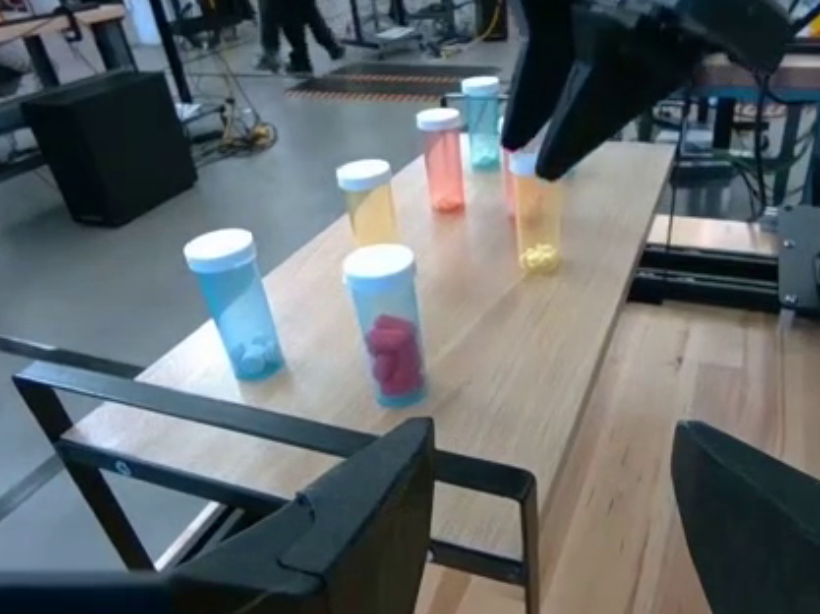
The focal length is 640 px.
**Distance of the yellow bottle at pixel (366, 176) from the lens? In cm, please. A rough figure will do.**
It's roughly 31 centimetres from the lens.

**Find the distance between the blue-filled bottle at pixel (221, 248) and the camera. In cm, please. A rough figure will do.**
It's 25 centimetres away.

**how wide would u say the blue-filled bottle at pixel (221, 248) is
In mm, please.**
Something like 23 millimetres.

